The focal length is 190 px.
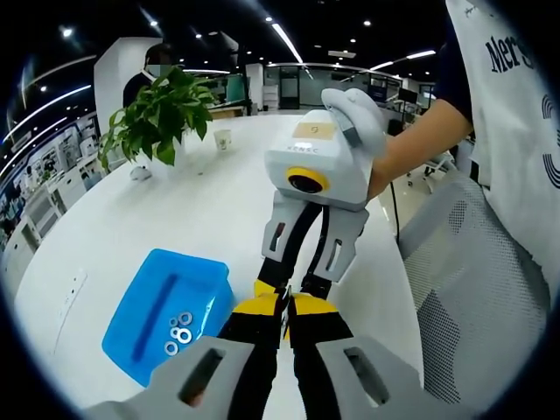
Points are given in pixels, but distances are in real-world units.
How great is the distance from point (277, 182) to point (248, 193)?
28.5 cm

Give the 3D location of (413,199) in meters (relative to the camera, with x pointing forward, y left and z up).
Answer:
(1.699, -1.454, 0.125)

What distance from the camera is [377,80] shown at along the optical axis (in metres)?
4.277

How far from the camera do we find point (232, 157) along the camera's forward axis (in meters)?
0.602

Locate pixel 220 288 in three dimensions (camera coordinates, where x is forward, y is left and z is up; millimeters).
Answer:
(177, 66, -82)

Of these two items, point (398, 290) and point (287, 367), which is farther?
point (398, 290)

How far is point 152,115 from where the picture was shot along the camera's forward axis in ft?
1.024

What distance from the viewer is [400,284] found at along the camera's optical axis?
0.209 metres

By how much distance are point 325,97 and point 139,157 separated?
24.53 inches

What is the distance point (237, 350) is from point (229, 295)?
0.552 feet

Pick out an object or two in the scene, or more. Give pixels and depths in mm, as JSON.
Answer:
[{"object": "container", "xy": [149, 307], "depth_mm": 173}, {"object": "potted plant", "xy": [157, 122], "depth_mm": 300}]

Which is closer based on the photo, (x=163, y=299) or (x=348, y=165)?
(x=348, y=165)

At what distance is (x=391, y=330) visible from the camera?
16.0cm

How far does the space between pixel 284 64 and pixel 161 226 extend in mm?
6466

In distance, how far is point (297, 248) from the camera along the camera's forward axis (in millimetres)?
164

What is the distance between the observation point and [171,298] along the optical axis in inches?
7.78

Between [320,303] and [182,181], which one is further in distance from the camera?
[182,181]

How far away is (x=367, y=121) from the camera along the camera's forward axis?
94 millimetres
